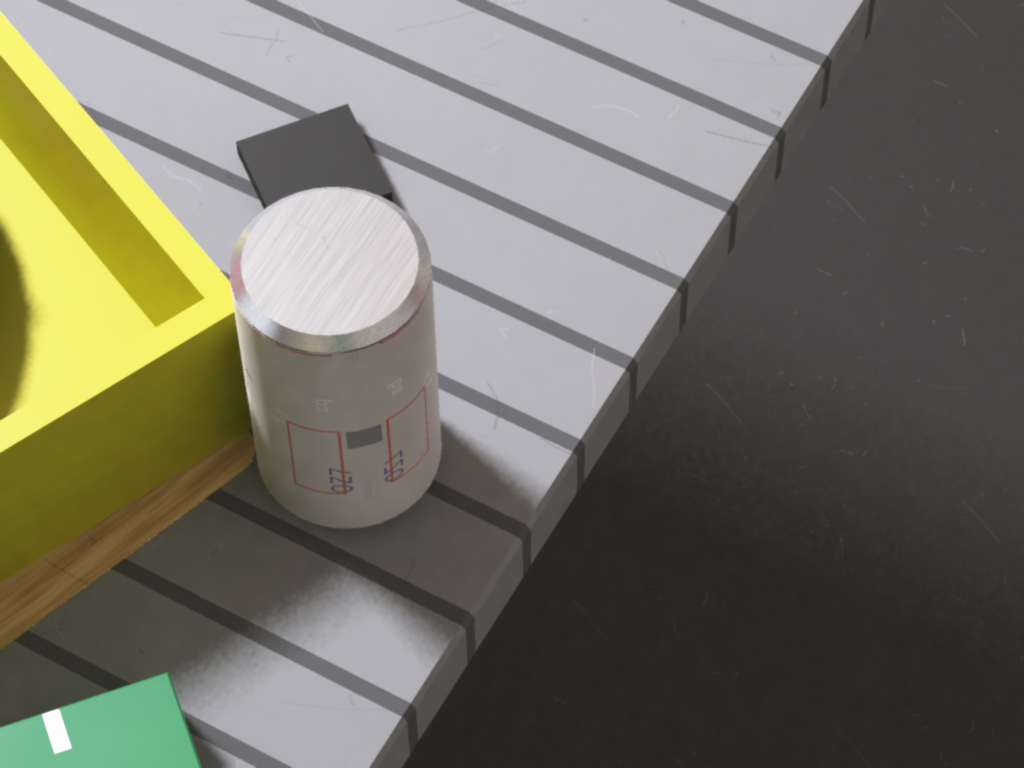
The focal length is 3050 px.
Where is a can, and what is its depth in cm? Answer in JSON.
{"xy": [339, 355], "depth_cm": 98.0}
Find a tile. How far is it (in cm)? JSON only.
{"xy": [312, 157], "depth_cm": 115.8}
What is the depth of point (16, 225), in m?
1.148
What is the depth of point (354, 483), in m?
1.048
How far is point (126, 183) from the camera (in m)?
1.068
